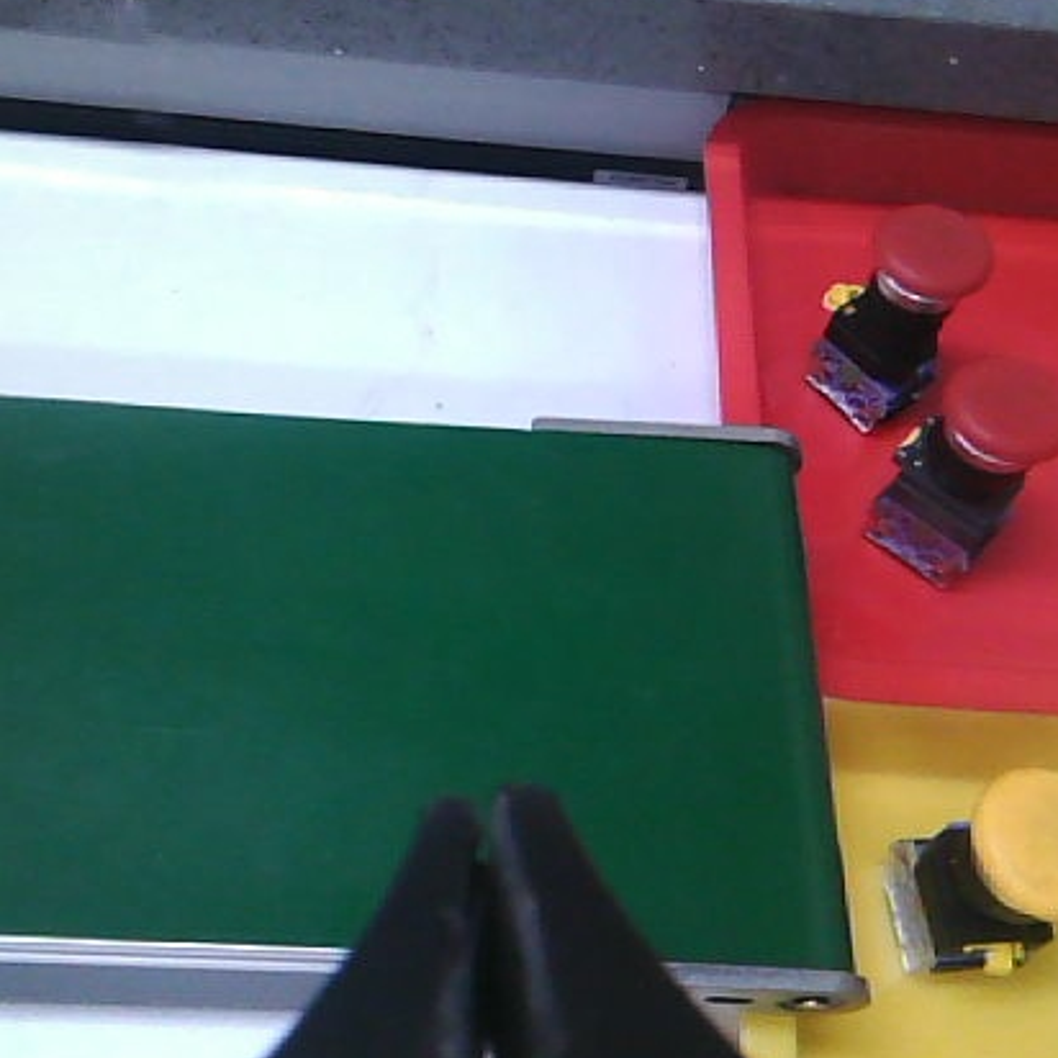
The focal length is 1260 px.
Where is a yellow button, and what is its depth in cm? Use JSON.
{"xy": [1046, 841], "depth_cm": 30.2}
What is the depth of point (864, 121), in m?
0.473
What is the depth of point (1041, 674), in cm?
40.7
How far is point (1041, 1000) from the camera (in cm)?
35.5
